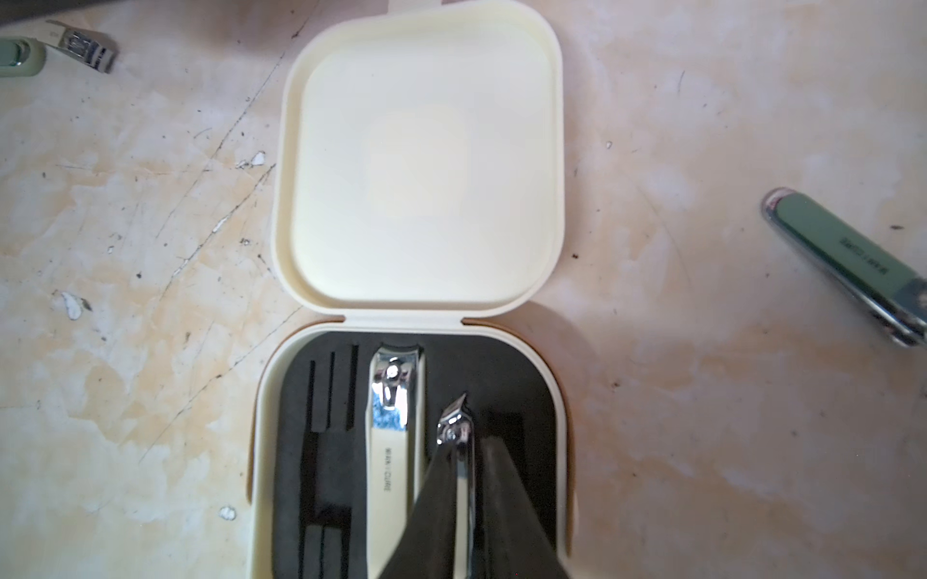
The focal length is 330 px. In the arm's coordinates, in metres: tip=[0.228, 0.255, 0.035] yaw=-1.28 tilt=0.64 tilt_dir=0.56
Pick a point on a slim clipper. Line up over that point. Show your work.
Slim clipper: at (457, 441)
Where the gripper would land: (473, 454)
Error right in the image ≈ -0.005 m
Error up in the image ≈ 0.005 m
Image right, in the arm's axes = (cos(yaw), sin(yaw)) = (cos(-1.28), sin(-1.28)) = (0.287, -0.958)
Image up, in the arm's axes = (-sin(yaw), cos(yaw)) = (0.958, 0.287)
Move = error right * image right + error up * image up = -0.005 * (0.287, -0.958) + 0.005 * (0.958, 0.287) = (0.003, 0.006) m
Target = tip + move = (0.228, 0.255) + (0.003, 0.006) = (0.231, 0.261) m
Distance to move = sqrt(0.003^2 + 0.006^2) = 0.007 m
Already lined up (within 0.02 m)? 0.007 < 0.02, so yes
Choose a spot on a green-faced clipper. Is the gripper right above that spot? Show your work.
Green-faced clipper: at (847, 266)
Where the gripper would land: (473, 454)
Error right in the image ≈ 0.117 m
Error up in the image ≈ 0.058 m
Image right, in the arm's axes = (cos(yaw), sin(yaw)) = (cos(-1.28), sin(-1.28)) = (0.287, -0.958)
Image up, in the arm's axes = (-sin(yaw), cos(yaw)) = (0.958, 0.287)
Move = error right * image right + error up * image up = 0.117 * (0.287, -0.958) + 0.058 * (0.958, 0.287) = (0.089, -0.095) m
Target = tip + move = (0.228, 0.255) + (0.089, -0.095) = (0.317, 0.160) m
Distance to move = sqrt(0.089^2 + (-0.095)^2) = 0.130 m
Lined up (within 0.02 m)? 0.130 >= 0.02, so no
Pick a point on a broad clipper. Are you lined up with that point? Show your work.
Broad clipper: at (393, 427)
Where the gripper would land: (473, 454)
Error right in the image ≈ -0.026 m
Error up in the image ≈ 0.009 m
Image right, in the arm's axes = (cos(yaw), sin(yaw)) = (cos(-1.28), sin(-1.28)) = (0.287, -0.958)
Image up, in the arm's axes = (-sin(yaw), cos(yaw)) = (0.958, 0.287)
Move = error right * image right + error up * image up = -0.026 * (0.287, -0.958) + 0.009 * (0.958, 0.287) = (0.001, 0.027) m
Target = tip + move = (0.228, 0.255) + (0.001, 0.027) = (0.229, 0.282) m
Distance to move = sqrt(0.001^2 + 0.027^2) = 0.027 m
Lined up (within 0.02 m)? 0.027 >= 0.02, so no
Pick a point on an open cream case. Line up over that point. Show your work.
Open cream case: at (421, 159)
Where the gripper would land: (473, 454)
Error right in the image ≈ -0.023 m
Error up in the image ≈ 0.104 m
Image right, in the arm's axes = (cos(yaw), sin(yaw)) = (cos(-1.28), sin(-1.28)) = (0.287, -0.958)
Image up, in the arm's axes = (-sin(yaw), cos(yaw)) = (0.958, 0.287)
Move = error right * image right + error up * image up = -0.023 * (0.287, -0.958) + 0.104 * (0.958, 0.287) = (0.093, 0.052) m
Target = tip + move = (0.228, 0.255) + (0.093, 0.052) = (0.321, 0.307) m
Distance to move = sqrt(0.093^2 + 0.052^2) = 0.107 m
Already lined up (within 0.02 m)? 0.107 >= 0.02, so no
